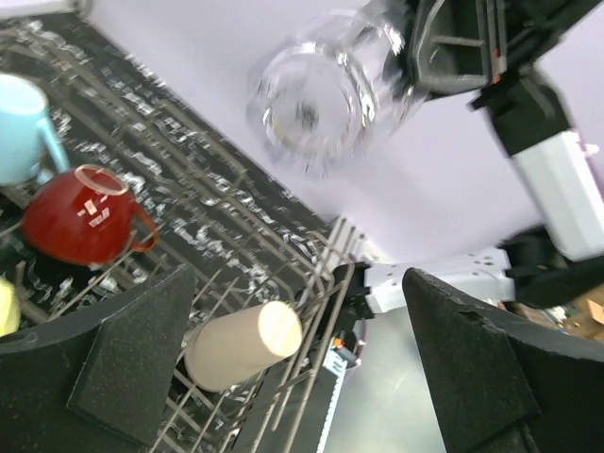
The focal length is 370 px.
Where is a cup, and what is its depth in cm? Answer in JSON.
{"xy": [78, 219], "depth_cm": 39.2}
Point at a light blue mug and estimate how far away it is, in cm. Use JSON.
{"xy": [28, 131], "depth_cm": 40.2}
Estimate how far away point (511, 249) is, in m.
0.476
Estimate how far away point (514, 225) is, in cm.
77.8
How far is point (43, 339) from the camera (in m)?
0.074
